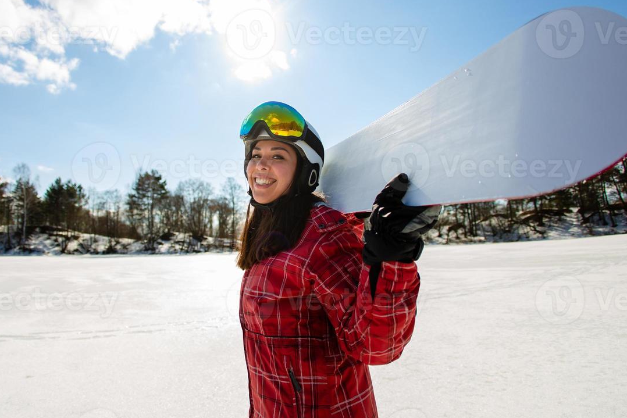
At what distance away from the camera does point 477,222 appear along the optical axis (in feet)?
119

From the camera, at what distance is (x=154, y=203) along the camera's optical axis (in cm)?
4128

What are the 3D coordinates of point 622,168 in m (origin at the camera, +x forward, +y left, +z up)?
(26.84, -21.92, 2.94)

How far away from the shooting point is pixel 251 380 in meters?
1.24

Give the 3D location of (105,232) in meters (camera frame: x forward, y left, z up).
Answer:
(43.39, 26.01, -2.97)

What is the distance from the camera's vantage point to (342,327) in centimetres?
101

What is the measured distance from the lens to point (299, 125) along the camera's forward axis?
138 cm

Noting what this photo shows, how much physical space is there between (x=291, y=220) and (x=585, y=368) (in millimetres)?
2895

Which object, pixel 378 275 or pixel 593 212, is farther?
pixel 593 212

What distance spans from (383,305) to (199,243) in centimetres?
3866

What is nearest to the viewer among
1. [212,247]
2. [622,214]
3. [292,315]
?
[292,315]

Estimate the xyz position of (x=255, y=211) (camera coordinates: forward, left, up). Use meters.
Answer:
(1.51, 0.25, -0.01)

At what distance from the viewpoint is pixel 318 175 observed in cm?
144

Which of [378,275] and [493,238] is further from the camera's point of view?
[493,238]

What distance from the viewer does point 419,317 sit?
4835 millimetres

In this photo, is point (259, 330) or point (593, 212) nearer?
point (259, 330)

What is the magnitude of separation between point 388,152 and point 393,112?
0.81 feet

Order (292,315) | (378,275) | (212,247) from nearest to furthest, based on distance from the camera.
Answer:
(378,275) < (292,315) < (212,247)

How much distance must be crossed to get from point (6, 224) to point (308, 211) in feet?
163

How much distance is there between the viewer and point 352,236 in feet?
3.62

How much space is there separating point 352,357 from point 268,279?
333 millimetres

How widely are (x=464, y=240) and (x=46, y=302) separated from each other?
32.1m

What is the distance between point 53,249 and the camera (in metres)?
32.7
